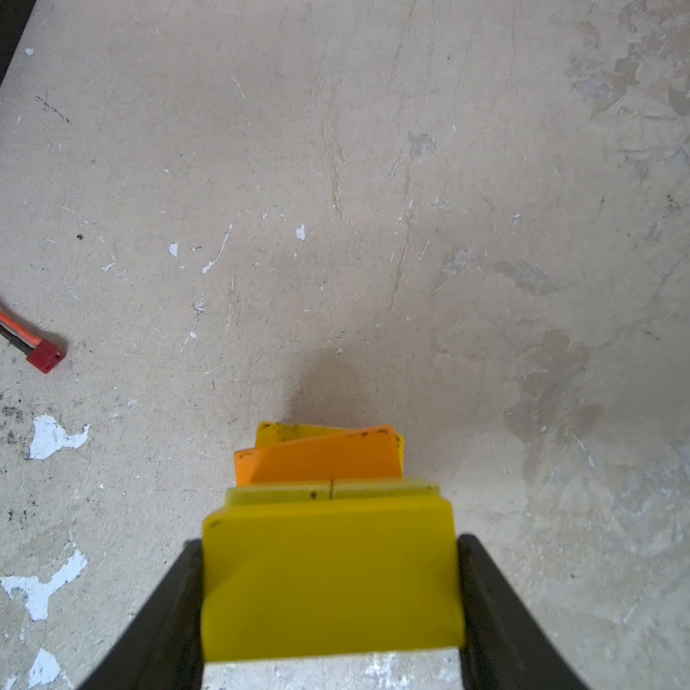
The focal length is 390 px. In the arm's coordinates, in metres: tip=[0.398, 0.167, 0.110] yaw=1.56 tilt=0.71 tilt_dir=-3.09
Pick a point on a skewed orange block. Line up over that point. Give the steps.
Skewed orange block: at (319, 457)
Going straight down, the gripper lands at: (319, 565)
Offset right in the image ~ -0.001 m
Offset up in the image ~ 0.023 m
Image right, in the arm's axes = (cos(yaw), sin(yaw)) = (cos(1.56), sin(1.56)) = (0.011, 1.000)
Image up, in the arm's axes = (-sin(yaw), cos(yaw)) = (-1.000, 0.011)
Move = offset right * image right + offset up * image up = -0.001 * (0.011, 1.000) + 0.023 * (-1.000, 0.011) = (-0.023, -0.001) m
New position = tip + move = (0.398, 0.167) + (-0.023, -0.001) = (0.375, 0.166) m
Distance to move = sqrt((-0.023)**2 + (-0.001)**2) = 0.023 m
Lined up already (within 0.02 m)? 0.023 >= 0.02, so no
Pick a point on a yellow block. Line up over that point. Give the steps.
Yellow block: at (331, 574)
Going straight down, the gripper lands at: (319, 565)
Offset right in the image ~ 0.003 m
Offset up in the image ~ 0.000 m
Image right, in the arm's axes = (cos(yaw), sin(yaw)) = (cos(1.56), sin(1.56)) = (0.011, 1.000)
Image up, in the arm's axes = (-sin(yaw), cos(yaw)) = (-1.000, 0.011)
Move = offset right * image right + offset up * image up = 0.003 * (0.011, 1.000) + 0.000 * (-1.000, 0.011) = (0.000, 0.003) m
New position = tip + move = (0.398, 0.167) + (0.000, 0.003) = (0.398, 0.170) m
Distance to move = sqrt(0.000**2 + 0.003**2) = 0.003 m
Lined up already (within 0.02 m)? 0.003 < 0.02, so yes
